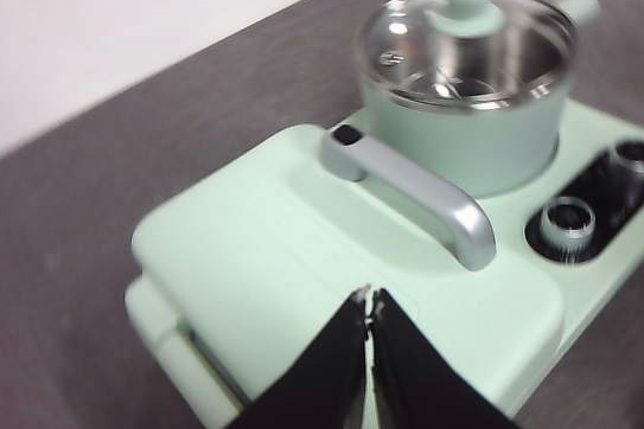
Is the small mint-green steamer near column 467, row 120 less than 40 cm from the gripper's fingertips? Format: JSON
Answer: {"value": true}
